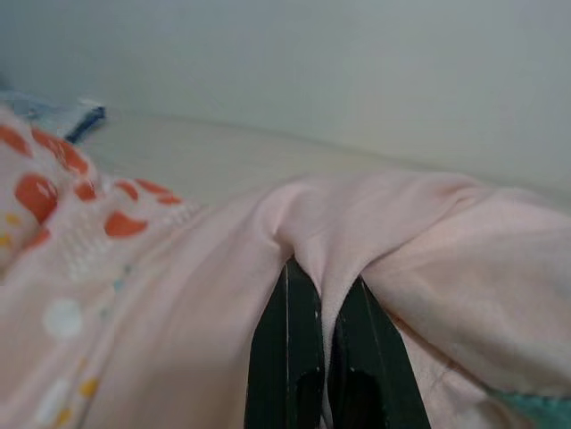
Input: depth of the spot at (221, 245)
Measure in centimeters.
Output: 14.3 centimeters
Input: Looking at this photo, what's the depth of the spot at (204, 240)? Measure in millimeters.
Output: 153 millimeters
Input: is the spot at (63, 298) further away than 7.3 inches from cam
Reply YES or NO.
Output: NO
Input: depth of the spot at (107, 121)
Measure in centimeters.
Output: 89.3 centimeters
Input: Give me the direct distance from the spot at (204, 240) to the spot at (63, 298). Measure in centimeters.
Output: 5.8 centimeters
